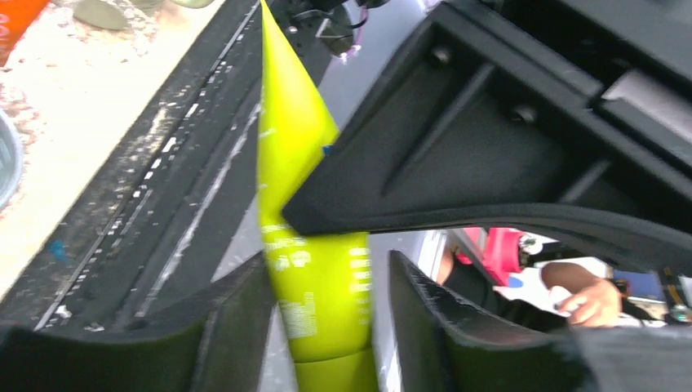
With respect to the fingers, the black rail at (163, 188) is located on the left.
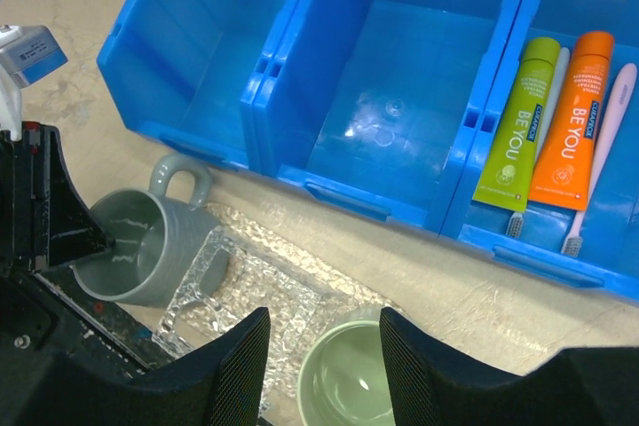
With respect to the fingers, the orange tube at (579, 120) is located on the right.
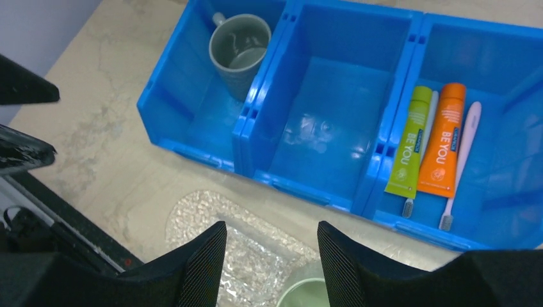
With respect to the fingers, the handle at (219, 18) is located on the left.
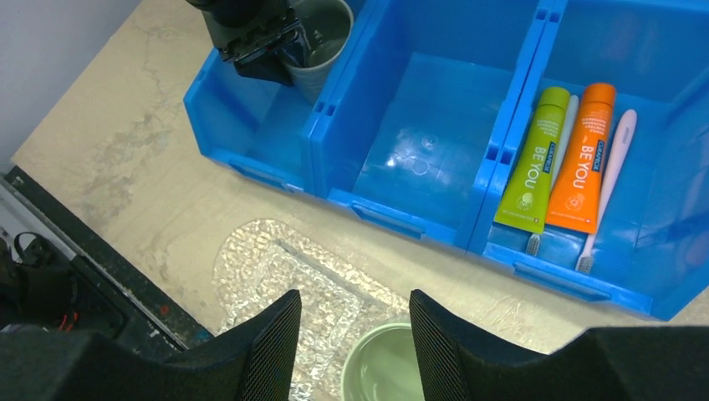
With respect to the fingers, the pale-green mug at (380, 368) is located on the right.
